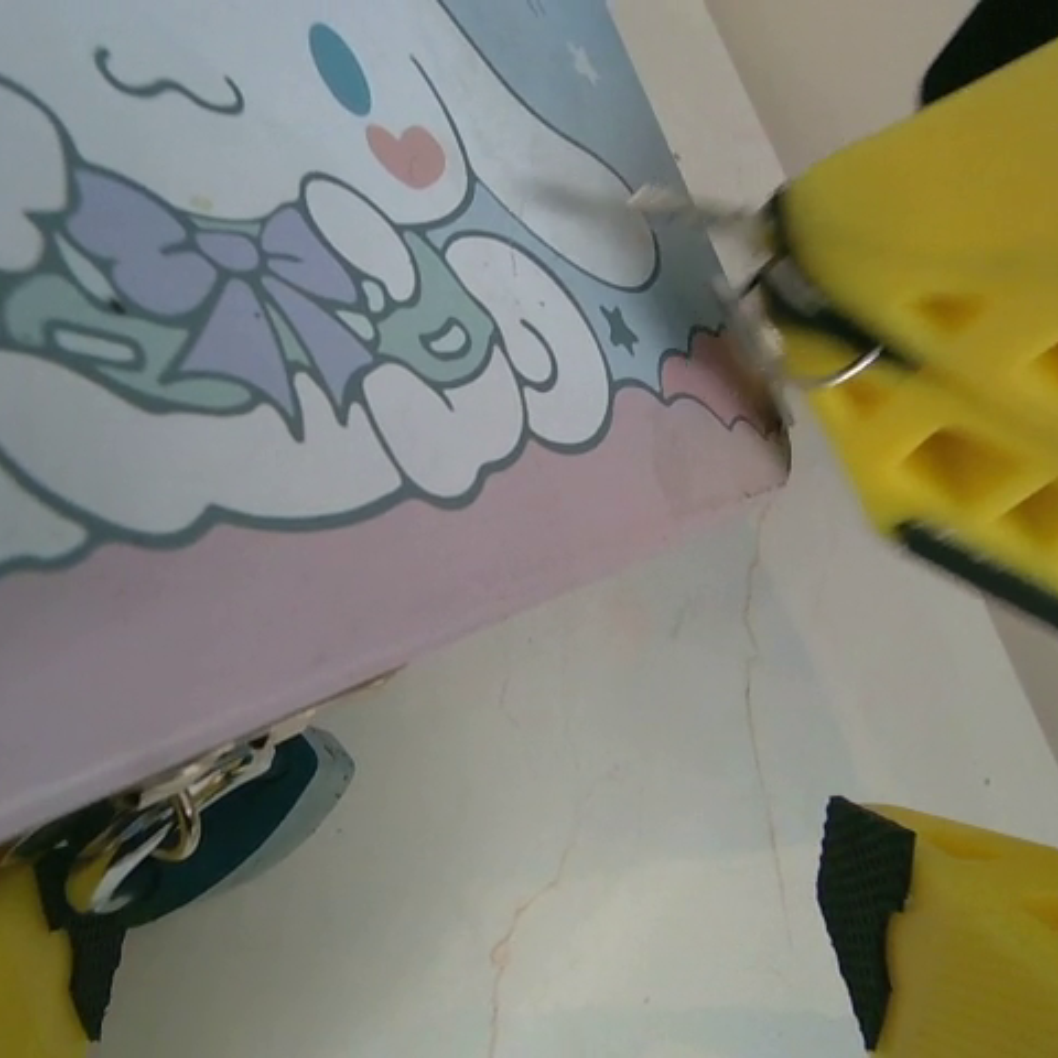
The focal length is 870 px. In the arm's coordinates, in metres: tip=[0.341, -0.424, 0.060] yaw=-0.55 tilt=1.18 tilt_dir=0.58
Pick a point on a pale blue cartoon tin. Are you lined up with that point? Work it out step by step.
Pale blue cartoon tin: at (195, 331)
Where the gripper would land if lowered vertically: (254, 894)
Offset right in the picture ≈ -0.055 m
Offset up in the picture ≈ 0.017 m
Picture right, in the arm's axes = (cos(yaw), sin(yaw)) = (cos(-0.55), sin(-0.55)) = (0.853, -0.523)
Picture up, in the arm's axes = (-sin(yaw), cos(yaw)) = (0.523, 0.853)
Move = offset right × picture right + offset up × picture up = -0.055 × (0.853, -0.523) + 0.017 × (0.523, 0.853) = (-0.038, 0.043) m
Target = tip + move = (0.341, -0.424) + (-0.038, 0.043) = (0.303, -0.381) m
Distance to move = √((-0.038)² + 0.043²) = 0.057 m
Lined up (within 0.02 m)? 0.057 ≥ 0.02, so no
